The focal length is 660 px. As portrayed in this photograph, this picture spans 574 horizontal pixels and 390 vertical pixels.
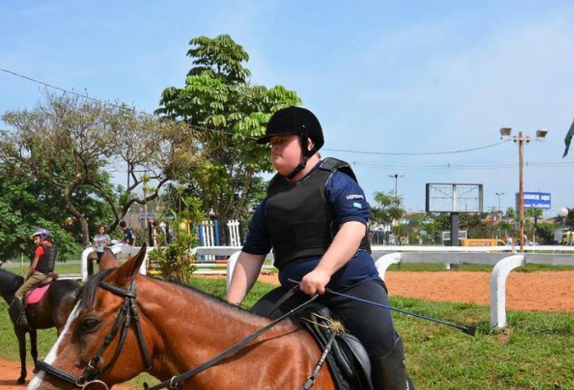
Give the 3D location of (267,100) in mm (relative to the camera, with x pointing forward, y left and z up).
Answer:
(30022, 891, 4261)

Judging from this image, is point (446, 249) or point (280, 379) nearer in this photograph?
point (280, 379)

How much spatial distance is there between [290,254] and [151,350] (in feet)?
3.03

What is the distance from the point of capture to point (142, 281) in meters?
3.18

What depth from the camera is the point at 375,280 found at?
3.60m

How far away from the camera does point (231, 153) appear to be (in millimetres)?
31037

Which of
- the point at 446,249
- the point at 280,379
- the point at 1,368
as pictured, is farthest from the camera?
the point at 446,249

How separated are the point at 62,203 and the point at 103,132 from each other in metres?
8.34

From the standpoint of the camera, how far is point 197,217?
15.2 meters

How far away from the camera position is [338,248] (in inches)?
130

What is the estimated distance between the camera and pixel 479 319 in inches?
334

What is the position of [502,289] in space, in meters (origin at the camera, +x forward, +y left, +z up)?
(8.01, -2.61, -1.14)

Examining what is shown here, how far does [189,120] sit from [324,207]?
2703 cm

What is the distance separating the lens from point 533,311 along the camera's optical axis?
942cm

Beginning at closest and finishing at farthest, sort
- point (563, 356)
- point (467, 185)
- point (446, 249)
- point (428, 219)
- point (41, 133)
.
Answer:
point (563, 356)
point (446, 249)
point (41, 133)
point (467, 185)
point (428, 219)

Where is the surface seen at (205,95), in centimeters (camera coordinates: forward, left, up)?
(2933, 358, 438)

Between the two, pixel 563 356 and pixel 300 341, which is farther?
pixel 563 356

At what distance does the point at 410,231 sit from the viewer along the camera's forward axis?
6687 cm

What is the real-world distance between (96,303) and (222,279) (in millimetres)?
12056

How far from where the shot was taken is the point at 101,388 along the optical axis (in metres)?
2.95

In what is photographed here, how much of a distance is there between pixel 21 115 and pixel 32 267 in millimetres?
16190

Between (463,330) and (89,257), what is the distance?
12449 millimetres

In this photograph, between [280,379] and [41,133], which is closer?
[280,379]
